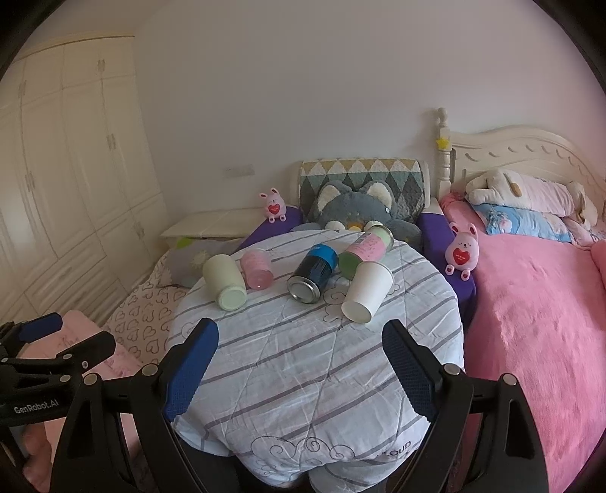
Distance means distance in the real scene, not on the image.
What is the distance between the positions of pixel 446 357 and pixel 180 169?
81.72 inches

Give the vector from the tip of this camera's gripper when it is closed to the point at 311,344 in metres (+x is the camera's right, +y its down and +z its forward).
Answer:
(0.019, 0.092, 0.213)

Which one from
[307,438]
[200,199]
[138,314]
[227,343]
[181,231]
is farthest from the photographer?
[200,199]

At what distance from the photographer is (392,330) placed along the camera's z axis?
10.3 cm

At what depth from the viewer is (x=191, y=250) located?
130.3 cm

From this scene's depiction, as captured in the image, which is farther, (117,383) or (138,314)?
(138,314)

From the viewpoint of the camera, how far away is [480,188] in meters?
0.897

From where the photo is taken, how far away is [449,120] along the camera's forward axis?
35.23 inches

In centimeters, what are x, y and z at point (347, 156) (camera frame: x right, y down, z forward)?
(28.0, -59.3, 123.8)

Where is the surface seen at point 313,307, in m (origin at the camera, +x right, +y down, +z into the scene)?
(0.026, 0.084, 0.411)

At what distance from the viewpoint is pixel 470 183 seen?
36.55 inches

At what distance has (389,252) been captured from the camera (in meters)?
0.515

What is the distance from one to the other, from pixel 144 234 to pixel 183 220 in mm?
419

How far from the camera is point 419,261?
47.1cm

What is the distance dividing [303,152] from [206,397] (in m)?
1.351

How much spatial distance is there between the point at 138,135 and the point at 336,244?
6.828 ft

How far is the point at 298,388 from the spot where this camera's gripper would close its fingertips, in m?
0.201

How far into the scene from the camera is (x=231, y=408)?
262 mm

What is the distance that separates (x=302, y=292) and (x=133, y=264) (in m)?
1.922

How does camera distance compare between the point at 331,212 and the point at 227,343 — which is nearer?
the point at 227,343

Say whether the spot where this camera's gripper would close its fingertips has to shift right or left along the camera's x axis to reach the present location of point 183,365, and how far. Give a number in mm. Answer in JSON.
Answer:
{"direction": "left", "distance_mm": 46}

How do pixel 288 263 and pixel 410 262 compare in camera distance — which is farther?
pixel 288 263

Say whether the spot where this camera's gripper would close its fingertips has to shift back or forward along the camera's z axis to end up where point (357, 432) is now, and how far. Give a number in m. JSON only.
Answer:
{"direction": "forward", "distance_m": 0.083}

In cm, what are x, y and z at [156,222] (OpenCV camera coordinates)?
(-133.2, -35.4, 187.8)

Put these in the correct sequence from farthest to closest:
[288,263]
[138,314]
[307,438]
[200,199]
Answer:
[200,199], [138,314], [288,263], [307,438]

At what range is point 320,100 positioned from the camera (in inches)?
43.23

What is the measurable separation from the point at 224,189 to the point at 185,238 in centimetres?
48.4
